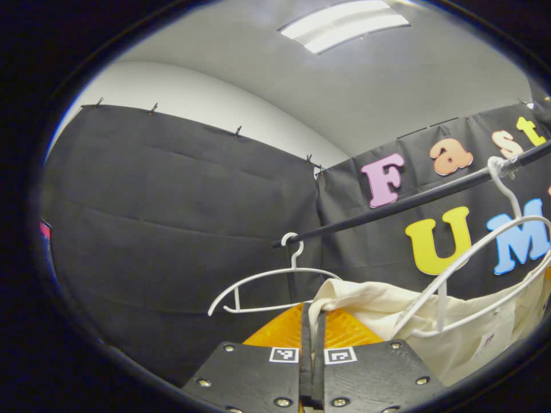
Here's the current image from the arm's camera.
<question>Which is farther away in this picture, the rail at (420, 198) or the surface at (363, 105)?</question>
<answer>The surface at (363, 105) is deeper.</answer>
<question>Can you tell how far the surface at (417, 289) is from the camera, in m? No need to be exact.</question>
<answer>Its depth is about 0.57 metres.</answer>
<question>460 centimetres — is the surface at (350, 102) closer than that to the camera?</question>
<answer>yep</answer>
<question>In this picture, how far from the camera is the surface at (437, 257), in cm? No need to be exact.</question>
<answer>57 centimetres.</answer>
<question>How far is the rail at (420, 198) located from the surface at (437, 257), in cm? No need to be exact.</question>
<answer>Approximately 68 centimetres.</answer>
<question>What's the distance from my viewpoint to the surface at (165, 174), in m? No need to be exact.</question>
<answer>Looks like 0.83 metres.</answer>
